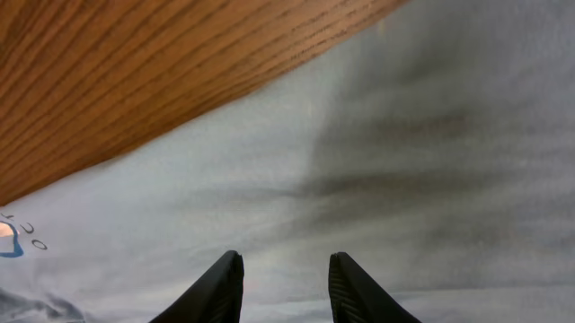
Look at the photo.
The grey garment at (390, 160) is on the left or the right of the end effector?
right

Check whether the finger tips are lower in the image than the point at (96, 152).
yes

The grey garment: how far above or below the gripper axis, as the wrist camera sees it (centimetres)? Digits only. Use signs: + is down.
-0.9

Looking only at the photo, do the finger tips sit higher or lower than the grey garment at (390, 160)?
lower

